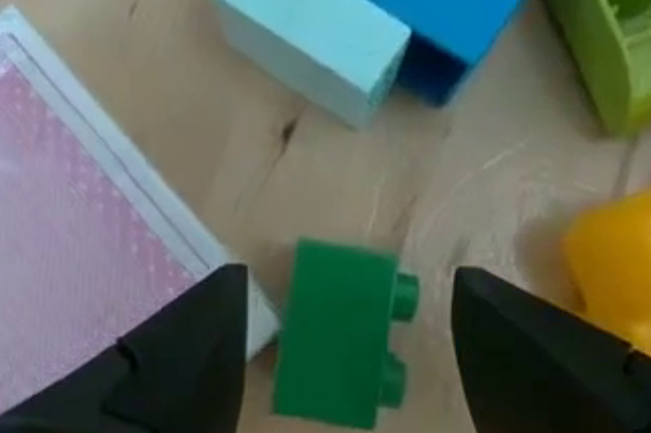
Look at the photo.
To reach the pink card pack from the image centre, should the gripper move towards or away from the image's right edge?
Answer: away from
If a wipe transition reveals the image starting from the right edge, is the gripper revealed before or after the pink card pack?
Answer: before
